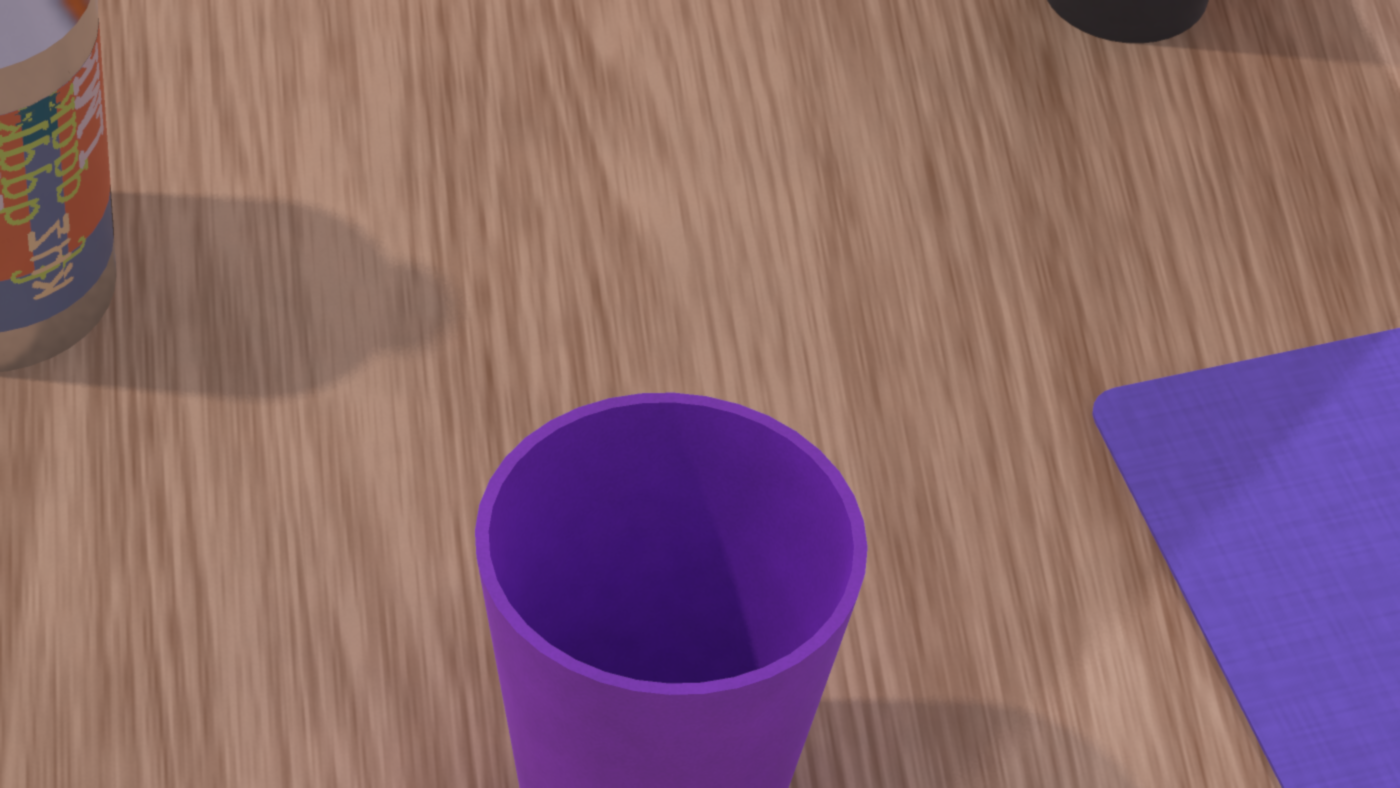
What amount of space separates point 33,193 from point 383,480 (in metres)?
0.113

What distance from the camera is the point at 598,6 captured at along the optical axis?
1148mm

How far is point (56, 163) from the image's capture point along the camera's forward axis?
39.40 inches

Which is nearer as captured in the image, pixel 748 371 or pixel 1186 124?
pixel 748 371

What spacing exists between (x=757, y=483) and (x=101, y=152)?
20.5 centimetres

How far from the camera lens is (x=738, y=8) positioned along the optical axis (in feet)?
3.776

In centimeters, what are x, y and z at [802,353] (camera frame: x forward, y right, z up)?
(106.4, 2.7, 1.1)

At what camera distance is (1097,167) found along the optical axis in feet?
3.663

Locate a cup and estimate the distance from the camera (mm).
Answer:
(665, 593), 958 mm

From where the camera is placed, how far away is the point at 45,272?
102.4 cm

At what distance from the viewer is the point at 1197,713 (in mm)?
992

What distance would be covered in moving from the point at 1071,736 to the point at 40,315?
0.282 m

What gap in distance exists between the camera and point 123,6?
3.730 ft

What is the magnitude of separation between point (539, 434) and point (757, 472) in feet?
0.171

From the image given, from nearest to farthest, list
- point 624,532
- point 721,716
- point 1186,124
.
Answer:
1. point 721,716
2. point 624,532
3. point 1186,124

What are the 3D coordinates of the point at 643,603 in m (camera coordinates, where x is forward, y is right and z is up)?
(0.960, -0.013, -0.049)

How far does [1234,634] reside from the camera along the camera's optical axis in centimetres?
100.7

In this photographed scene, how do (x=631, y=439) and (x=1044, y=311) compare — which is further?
(x=1044, y=311)
